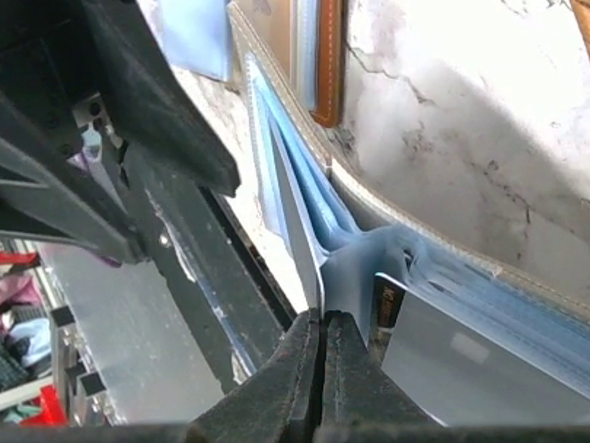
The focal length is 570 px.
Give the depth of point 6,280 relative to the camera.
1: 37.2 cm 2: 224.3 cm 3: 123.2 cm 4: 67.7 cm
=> 2
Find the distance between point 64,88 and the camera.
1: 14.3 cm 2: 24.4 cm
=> 2
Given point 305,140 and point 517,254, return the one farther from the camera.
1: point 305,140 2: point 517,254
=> 2
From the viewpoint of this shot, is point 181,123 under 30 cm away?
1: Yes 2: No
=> 1
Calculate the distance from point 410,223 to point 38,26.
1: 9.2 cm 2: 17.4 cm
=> 2
